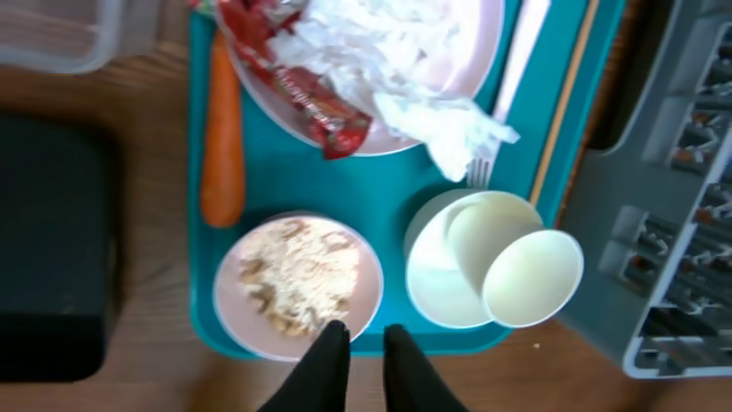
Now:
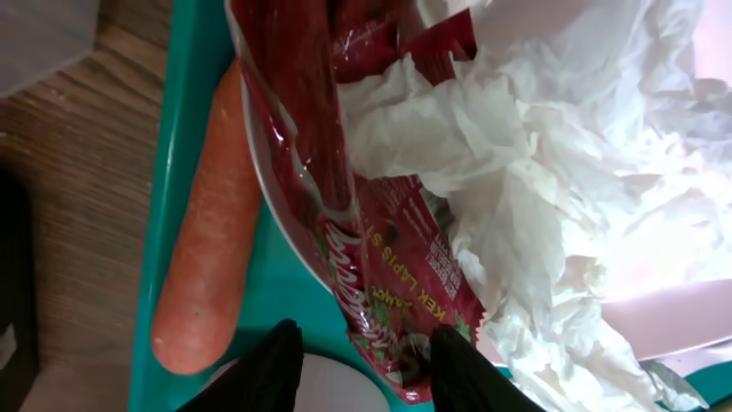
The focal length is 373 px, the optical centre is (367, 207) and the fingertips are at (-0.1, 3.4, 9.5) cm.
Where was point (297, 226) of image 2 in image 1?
[267, 89]
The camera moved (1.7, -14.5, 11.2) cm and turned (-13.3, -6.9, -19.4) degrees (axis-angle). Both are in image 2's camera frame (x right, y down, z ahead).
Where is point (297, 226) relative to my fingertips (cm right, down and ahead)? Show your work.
Same point in image 1: (267, 89)
Lens distortion: small
With the camera's turn undone = (267, 89) rotated by (13.3, 6.9, 19.4) degrees = (369, -34)
Shift in y = -34 - 226 = -260 px
Pixels from centre = -34 - 207 = -241 px
Depth = (focal length * move down - pixels from centre * move ahead) / shift = (373 * (-14.5) - (-241) * 11.2) / (-260) = (-5408.5 - (-2699.2)) / (-260) = -2709.3 / (-260) = 10.4 cm
Right of the camera = (x - centre x) * depth / focal length = (297 - 367) * 10.4 / 373 = -2.0 cm
Down from the camera = (y - centre y) * depth / focal length = (226 - 207) * 10.4 / 373 = 0.5 cm
Offset = (right, down, depth) - fingertips = (-2.0, 0.5, 10.4) - (-0.1, 3.4, 9.5) = (-1.9, -2.9, 0.9) cm
Between the fingers? no
